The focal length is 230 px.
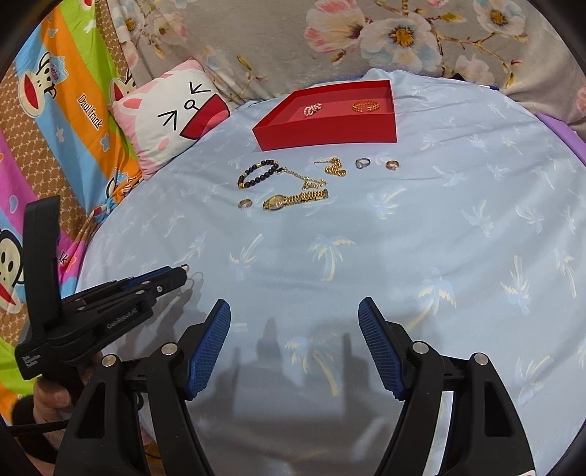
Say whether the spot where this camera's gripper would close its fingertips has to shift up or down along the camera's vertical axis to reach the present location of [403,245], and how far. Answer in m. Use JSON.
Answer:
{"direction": "up", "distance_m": 0.038}

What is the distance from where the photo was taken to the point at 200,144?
0.582 metres

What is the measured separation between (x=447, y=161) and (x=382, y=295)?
8.44 inches

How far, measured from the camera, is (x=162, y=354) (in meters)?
0.067

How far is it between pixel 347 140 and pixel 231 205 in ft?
0.668

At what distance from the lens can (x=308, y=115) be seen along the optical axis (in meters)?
0.449

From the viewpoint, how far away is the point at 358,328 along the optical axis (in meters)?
0.151

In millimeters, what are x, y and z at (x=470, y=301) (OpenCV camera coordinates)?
(133, 42, 130)

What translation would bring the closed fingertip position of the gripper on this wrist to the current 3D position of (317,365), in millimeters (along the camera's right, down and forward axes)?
(15, 47, 13)

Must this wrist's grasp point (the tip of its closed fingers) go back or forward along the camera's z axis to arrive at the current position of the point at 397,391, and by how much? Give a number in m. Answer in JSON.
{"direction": "back", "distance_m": 0.069}

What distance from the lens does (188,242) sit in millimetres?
283

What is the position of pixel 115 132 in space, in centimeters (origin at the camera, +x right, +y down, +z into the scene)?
(-60.8, -38.7, 51.8)

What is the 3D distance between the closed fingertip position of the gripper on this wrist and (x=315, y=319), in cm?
4.4

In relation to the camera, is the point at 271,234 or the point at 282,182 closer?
the point at 271,234

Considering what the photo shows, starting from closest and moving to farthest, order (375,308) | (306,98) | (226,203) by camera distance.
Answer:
(375,308) → (226,203) → (306,98)

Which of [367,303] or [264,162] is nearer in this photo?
[367,303]

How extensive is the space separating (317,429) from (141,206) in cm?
54.5

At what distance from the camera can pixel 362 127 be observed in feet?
0.966

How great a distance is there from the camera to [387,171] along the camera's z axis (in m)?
0.253

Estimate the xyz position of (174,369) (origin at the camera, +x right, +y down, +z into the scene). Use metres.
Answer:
(-0.043, 0.044, 0.064)

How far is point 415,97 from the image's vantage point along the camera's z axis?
374mm

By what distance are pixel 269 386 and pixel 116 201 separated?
719mm

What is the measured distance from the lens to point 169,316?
211 millimetres

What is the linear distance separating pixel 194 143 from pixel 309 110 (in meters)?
0.384

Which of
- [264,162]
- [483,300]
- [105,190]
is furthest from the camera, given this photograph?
[105,190]

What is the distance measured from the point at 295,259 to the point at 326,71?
62.3 centimetres

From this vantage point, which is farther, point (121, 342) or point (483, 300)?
point (121, 342)
